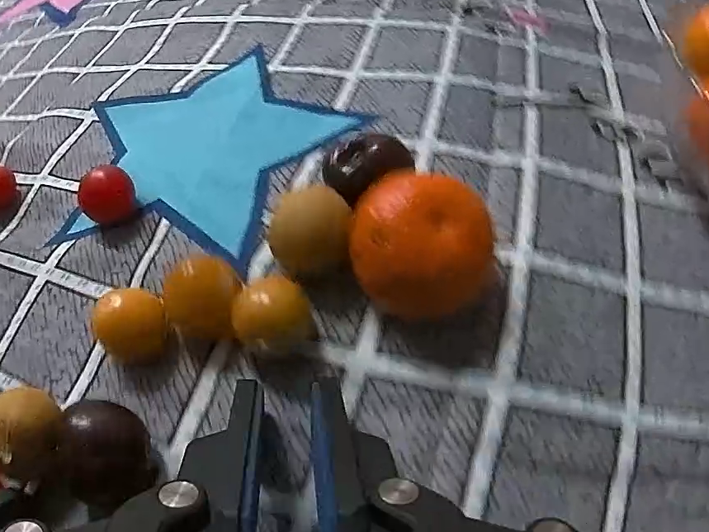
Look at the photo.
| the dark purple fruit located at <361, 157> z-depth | 15 centimetres |
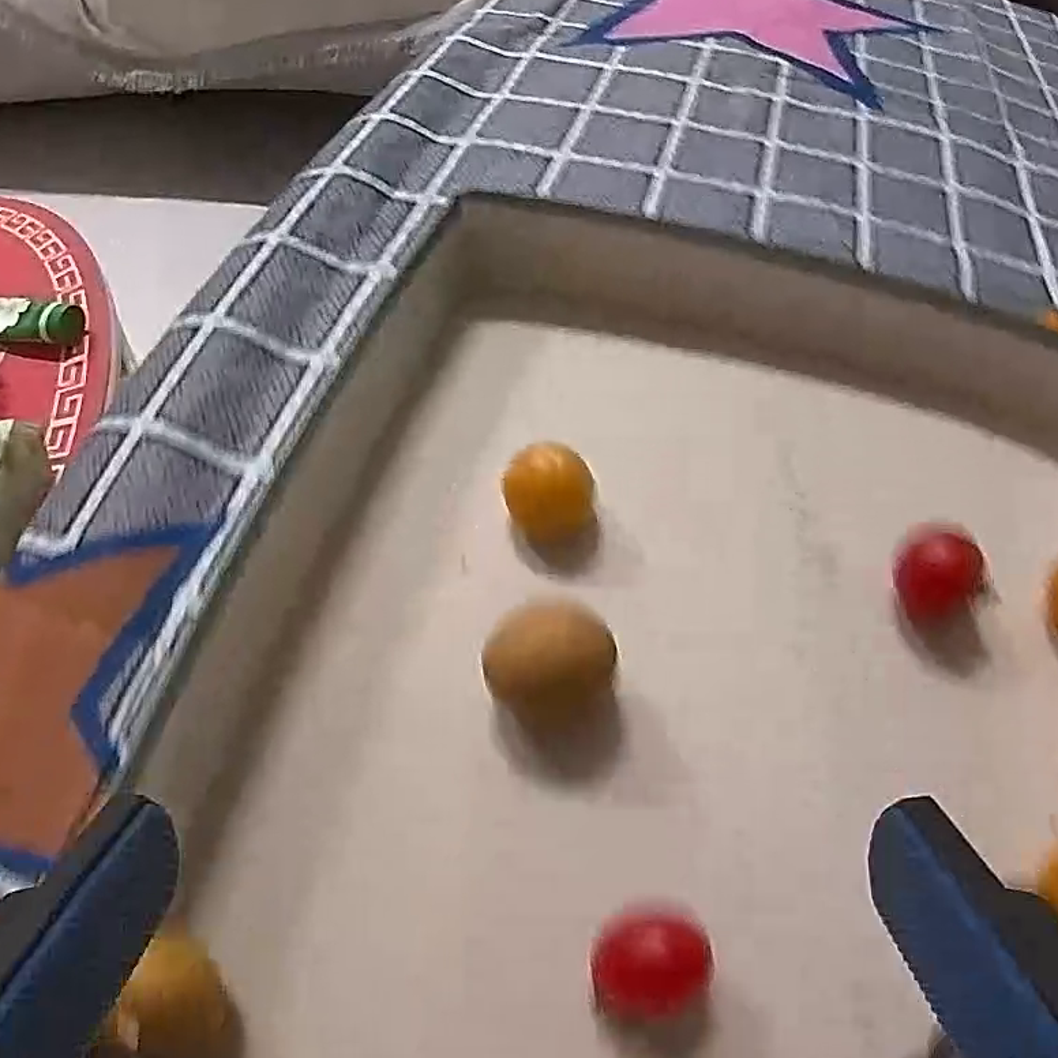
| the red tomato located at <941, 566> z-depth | 18 centimetres |
